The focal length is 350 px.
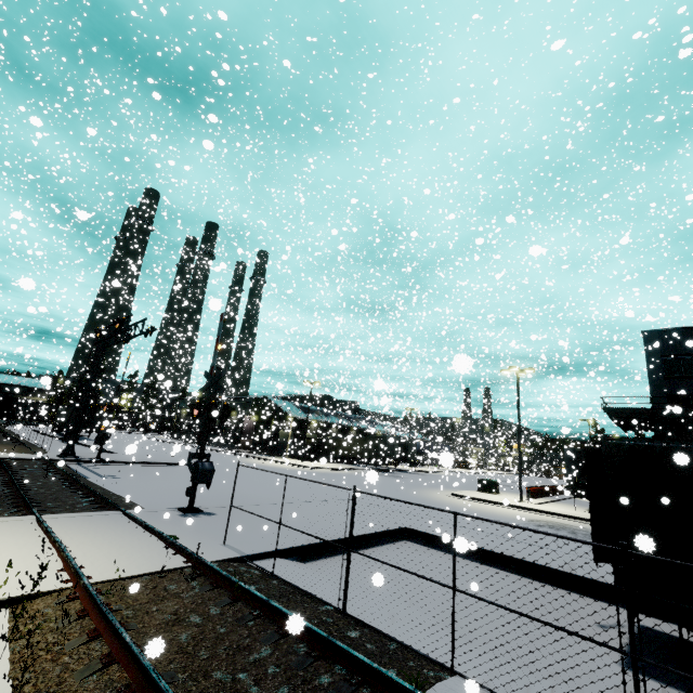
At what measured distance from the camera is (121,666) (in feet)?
13.5

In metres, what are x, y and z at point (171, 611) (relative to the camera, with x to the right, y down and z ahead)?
(-2.80, 4.24, 5.54)

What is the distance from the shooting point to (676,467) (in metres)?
6.36

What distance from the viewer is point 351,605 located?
662cm

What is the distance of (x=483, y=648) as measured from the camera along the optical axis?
6.28 metres

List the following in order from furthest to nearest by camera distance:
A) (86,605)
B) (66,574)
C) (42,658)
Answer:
(66,574) > (86,605) > (42,658)

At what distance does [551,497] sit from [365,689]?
3460cm

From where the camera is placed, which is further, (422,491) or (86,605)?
(422,491)

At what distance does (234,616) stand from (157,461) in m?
24.1

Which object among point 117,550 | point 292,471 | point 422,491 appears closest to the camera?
point 117,550

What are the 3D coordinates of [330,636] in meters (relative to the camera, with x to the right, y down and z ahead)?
(-0.24, 4.38, 5.24)

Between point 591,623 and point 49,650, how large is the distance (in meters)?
10.2

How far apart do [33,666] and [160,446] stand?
49.2m

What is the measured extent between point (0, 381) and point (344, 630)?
10316 centimetres

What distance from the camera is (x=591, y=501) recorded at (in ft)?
27.1

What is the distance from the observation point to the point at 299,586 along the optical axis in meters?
7.28

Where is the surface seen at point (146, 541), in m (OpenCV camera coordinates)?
(-4.90, 4.79, 8.49)

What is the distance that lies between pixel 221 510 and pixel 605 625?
37.6 feet

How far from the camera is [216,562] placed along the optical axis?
7.76 meters

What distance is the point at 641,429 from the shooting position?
124ft

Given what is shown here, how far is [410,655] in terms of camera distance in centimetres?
512

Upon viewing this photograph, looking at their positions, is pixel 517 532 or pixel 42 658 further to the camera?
pixel 517 532

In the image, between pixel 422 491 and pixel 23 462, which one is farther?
pixel 422 491
